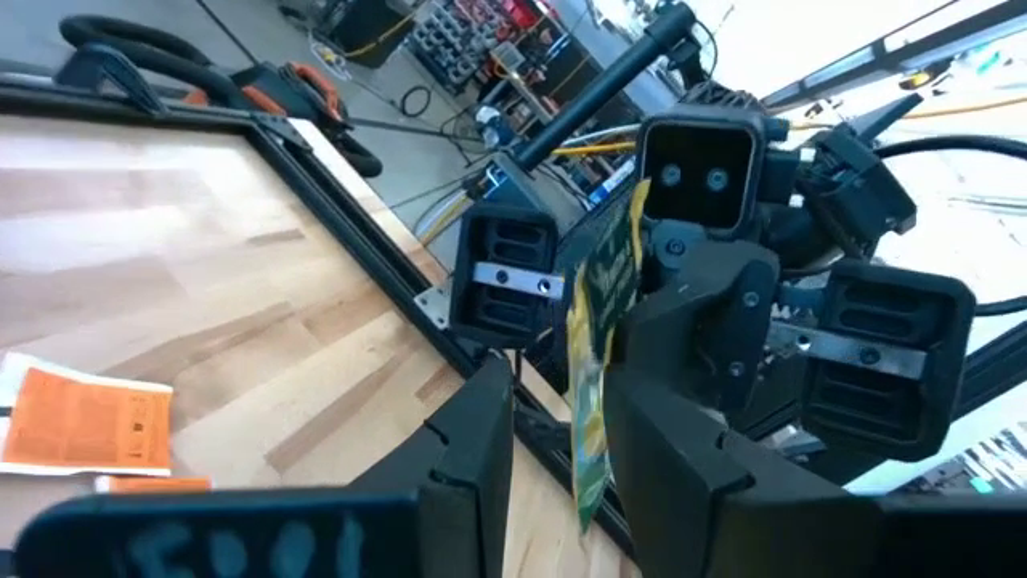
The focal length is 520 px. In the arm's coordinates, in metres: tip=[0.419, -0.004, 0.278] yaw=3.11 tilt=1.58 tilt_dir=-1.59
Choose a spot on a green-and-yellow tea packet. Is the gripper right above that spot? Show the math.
Green-and-yellow tea packet: at (597, 347)
Where the gripper would land: (565, 384)
Error right in the picture ≈ 0.003 m
Error up in the picture ≈ 0.009 m
Picture right, in the arm's axes = (cos(yaw), sin(yaw)) = (cos(3.11), sin(3.11)) = (-1.000, 0.032)
Picture up, in the arm's axes = (-sin(yaw), cos(yaw)) = (-0.032, -1.000)
Move = error right × picture right + error up × picture up = 0.003 × (-1.000, 0.032) + 0.009 × (-0.032, -1.000) = (-0.003, -0.009) m
Goal = tip + move = (0.419, -0.004) + (-0.003, -0.009) = (0.416, -0.013) m
Distance to move = √((-0.003)² + (-0.009)²) = 0.009 m
Lined up (within 0.02 m)? 0.009 < 0.02, so yes
